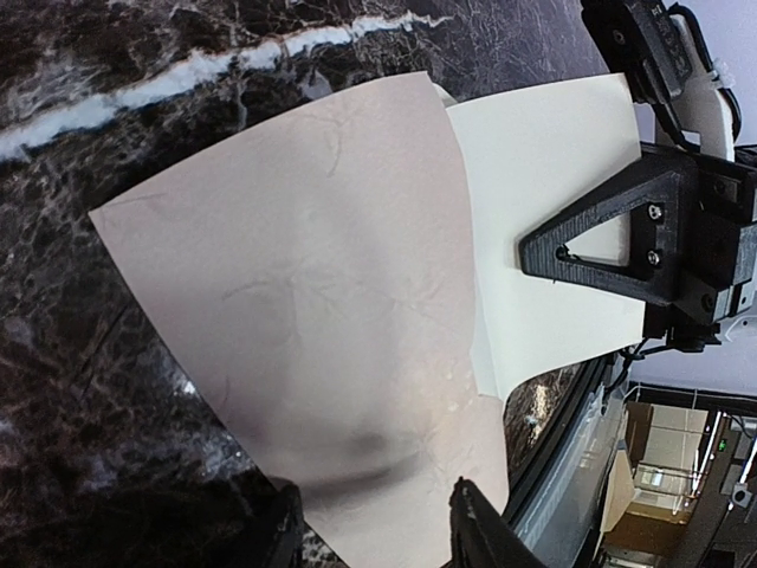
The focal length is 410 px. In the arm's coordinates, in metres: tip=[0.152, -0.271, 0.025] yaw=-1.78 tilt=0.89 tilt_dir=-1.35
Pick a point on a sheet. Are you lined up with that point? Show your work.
Sheet: pixel (296, 259)
Going straight down, the gripper lands at: (335, 479)
Gap right in the picture ≈ -0.010 m
Gap up in the picture ≈ 0.060 m
Picture right, in the arm's axes = (cos(yaw), sin(yaw)) = (cos(-1.78), sin(-1.78)) = (-0.208, -0.978)
Picture up, in the arm's axes = (-sin(yaw), cos(yaw)) = (0.978, -0.208)
Move = gap right × picture right + gap up × picture up = -0.010 × (-0.208, -0.978) + 0.060 × (0.978, -0.208) = (0.061, -0.003) m
Goal = tip + move = (0.152, -0.271) + (0.061, -0.003) = (0.213, -0.274) m
Distance to move = √(0.061² + (-0.003)²) = 0.061 m
Lined up (within 0.02 m)? 0.061 ≥ 0.02, so no
